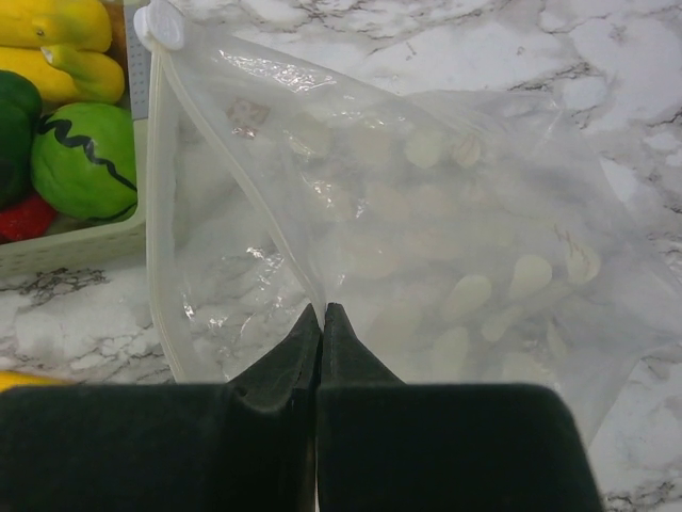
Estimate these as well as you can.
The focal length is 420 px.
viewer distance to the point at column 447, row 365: 0.296 m
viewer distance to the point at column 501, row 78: 0.329 m
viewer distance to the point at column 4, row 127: 0.225 m
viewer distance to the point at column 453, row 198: 0.309 m
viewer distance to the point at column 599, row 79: 0.325 m
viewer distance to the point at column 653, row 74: 0.323 m
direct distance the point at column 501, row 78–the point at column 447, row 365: 0.227 m
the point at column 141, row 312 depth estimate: 0.308 m
